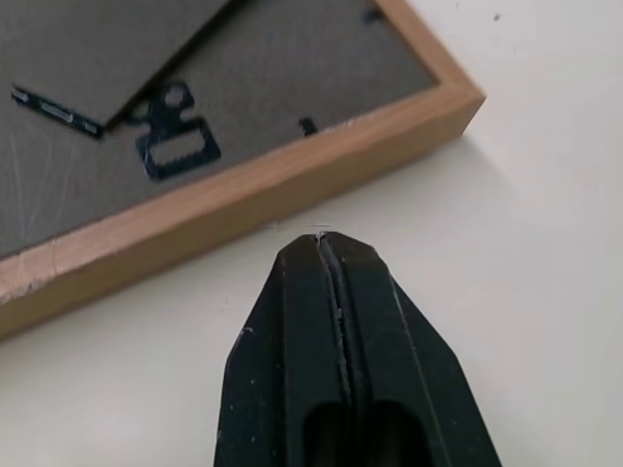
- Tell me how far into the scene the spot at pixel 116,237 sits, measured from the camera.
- The spot at pixel 116,237 sits 0.118 metres from the camera.
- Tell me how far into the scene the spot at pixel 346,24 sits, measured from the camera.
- The spot at pixel 346,24 sits 0.157 metres from the camera.
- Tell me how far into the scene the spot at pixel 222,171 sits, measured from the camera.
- The spot at pixel 222,171 sits 0.129 metres from the camera.
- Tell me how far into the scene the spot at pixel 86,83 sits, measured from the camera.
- The spot at pixel 86,83 sits 0.133 metres from the camera.
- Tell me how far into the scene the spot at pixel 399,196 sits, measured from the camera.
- The spot at pixel 399,196 sits 0.158 metres from the camera.
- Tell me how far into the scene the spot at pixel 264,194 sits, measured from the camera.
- The spot at pixel 264,194 sits 0.131 metres from the camera.
